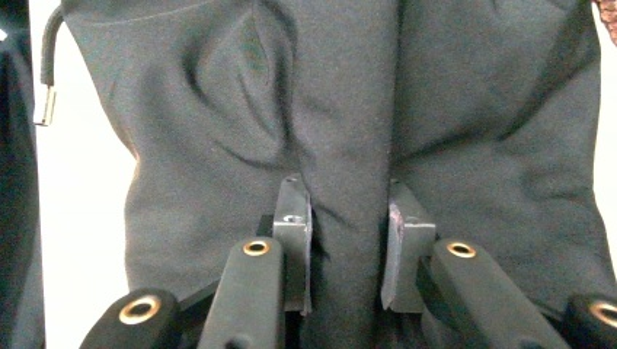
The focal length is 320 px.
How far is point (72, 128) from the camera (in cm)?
14.7
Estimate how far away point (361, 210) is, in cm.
7.9
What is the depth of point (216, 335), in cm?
4.7
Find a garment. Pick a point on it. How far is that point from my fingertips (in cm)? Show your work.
Where the fingertips would meet: at (333, 192), depth: about 11.2 cm
Garment: at (435, 93), depth: about 10.2 cm
Forward = object depth - fingertip depth = 10.2 - 11.2 = -1.0 cm
Right of the fingertips: about 3.2 cm
Down from the fingertips: about -3.3 cm
Straight-line distance = sqrt(forward^2 + right^2 + down^2) = sqrt((-1.0)^2 + 3.2^2 + (-3.3)^2) = 4.7 cm
